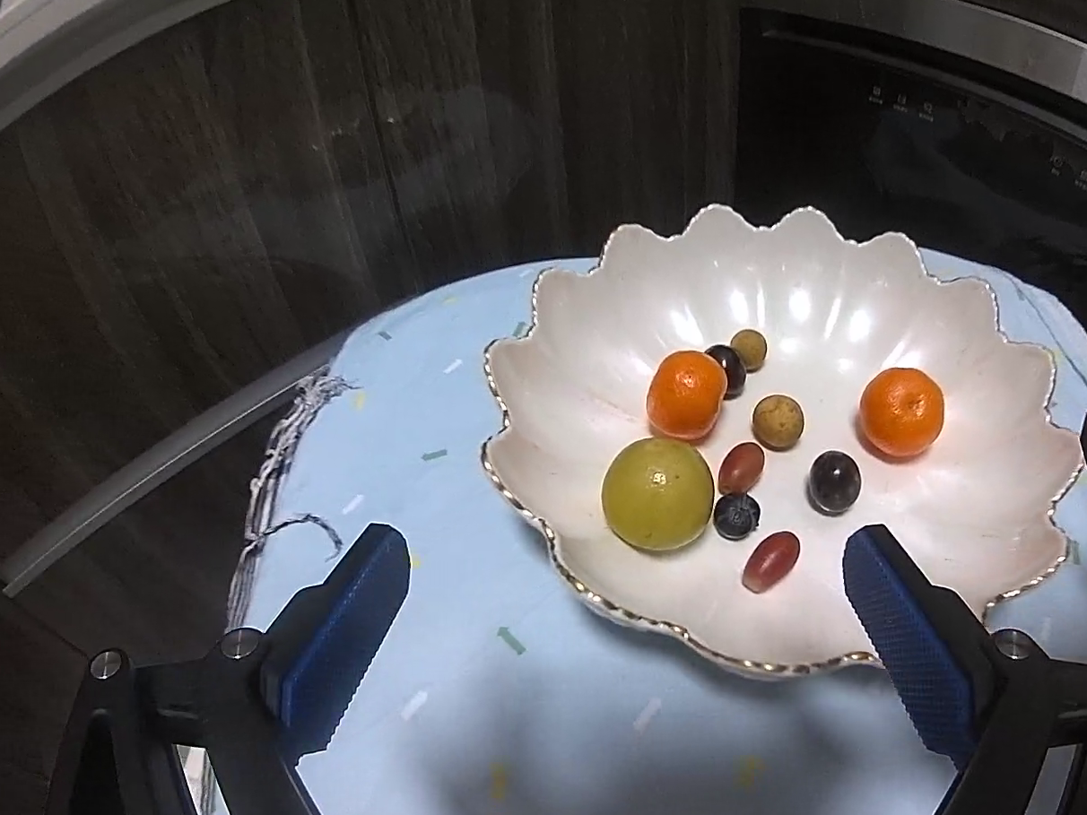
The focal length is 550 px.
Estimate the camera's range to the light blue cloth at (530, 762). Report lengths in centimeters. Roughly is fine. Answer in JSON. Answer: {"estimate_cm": 17}
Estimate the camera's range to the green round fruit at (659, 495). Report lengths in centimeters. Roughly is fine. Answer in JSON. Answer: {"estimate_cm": 22}
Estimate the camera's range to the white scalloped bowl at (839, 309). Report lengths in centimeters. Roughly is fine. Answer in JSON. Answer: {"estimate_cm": 33}
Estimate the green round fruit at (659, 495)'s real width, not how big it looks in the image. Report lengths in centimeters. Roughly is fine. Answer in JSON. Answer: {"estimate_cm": 5}
